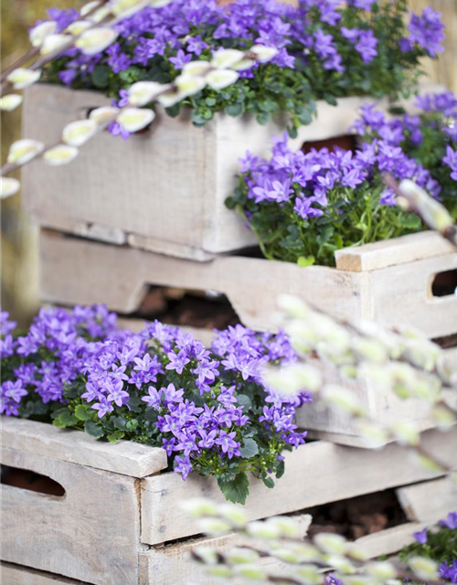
Tell me the distance from the viewpoint to the point at <367, 241>.
A. 1.17 m B. 0.79 m
A
Give the depth of the purple campanula plant near <325, 196> relative to the camera.
A. 0.64 m B. 1.13 m
B
How far does the wooden plank near <216, 274> lie from the point of view of this shot?
A. 0.58 m B. 1.23 m C. 0.84 m D. 0.40 m
B
Camera distance of the flower bud near <96, 40>?
A. 0.35 m B. 1.60 m C. 0.17 m D. 0.75 m
D
